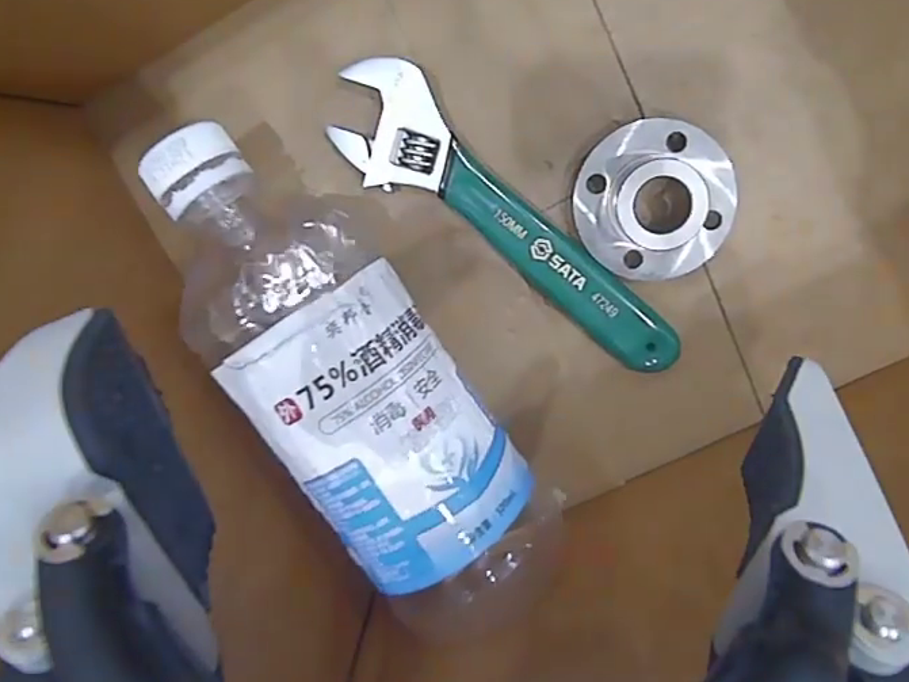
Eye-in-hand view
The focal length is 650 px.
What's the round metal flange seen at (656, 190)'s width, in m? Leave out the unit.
0.057
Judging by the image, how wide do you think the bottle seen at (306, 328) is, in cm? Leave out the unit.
6.1
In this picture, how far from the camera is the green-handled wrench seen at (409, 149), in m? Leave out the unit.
0.223
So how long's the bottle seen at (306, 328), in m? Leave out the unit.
0.189
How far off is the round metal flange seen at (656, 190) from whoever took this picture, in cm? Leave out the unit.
22.4
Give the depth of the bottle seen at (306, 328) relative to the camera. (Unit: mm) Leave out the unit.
190
